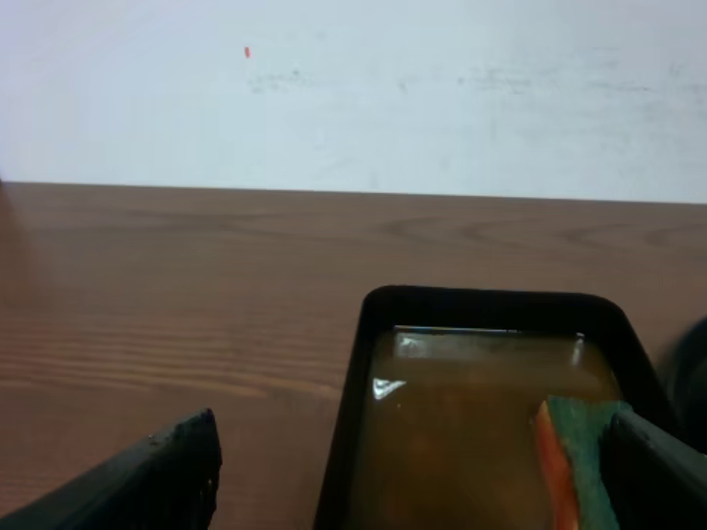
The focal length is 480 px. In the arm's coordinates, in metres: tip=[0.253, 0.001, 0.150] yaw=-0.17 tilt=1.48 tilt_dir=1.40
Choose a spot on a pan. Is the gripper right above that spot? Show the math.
Pan: at (497, 302)
Spot straight below the gripper: below the picture
Offset right in the picture ≈ 0.068 m
Offset up in the picture ≈ 0.226 m
Picture right, in the arm's axes = (cos(yaw), sin(yaw)) = (cos(-0.17), sin(-0.17)) = (0.986, -0.169)
Picture up, in the arm's axes = (-sin(yaw), cos(yaw)) = (0.169, 0.986)
Move = offset right × picture right + offset up × picture up = 0.068 × (0.986, -0.169) + 0.226 × (0.169, 0.986) = (0.105, 0.211) m
New position = tip + move = (0.253, 0.001) + (0.105, 0.211) = (0.358, 0.212) m
Distance to move = √(0.105² + 0.211²) = 0.236 m
Lined up (within 0.02 m)? 0.236 ≥ 0.02, so no
